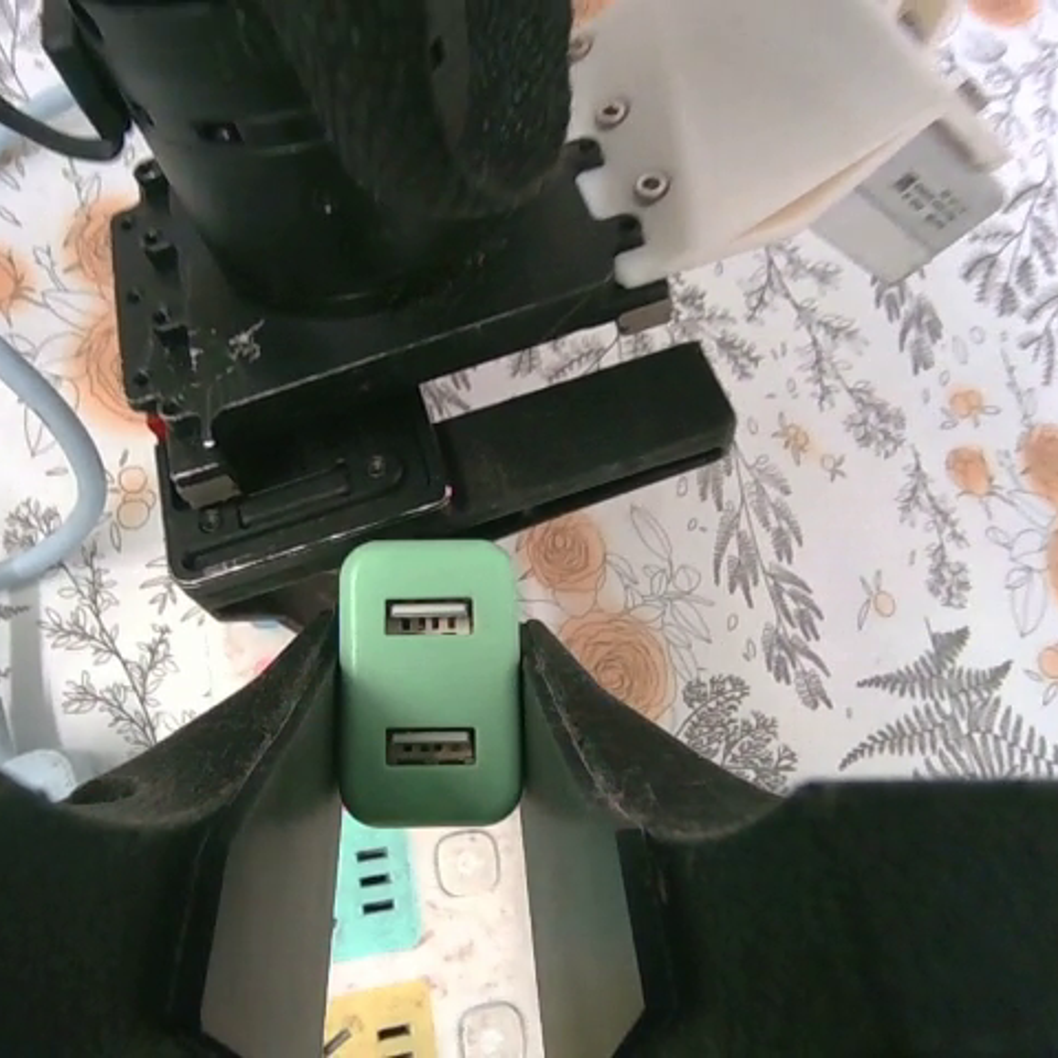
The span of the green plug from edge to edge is 2.5 cm.
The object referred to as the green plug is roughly 3.9 cm long.
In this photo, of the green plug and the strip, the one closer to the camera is the green plug.
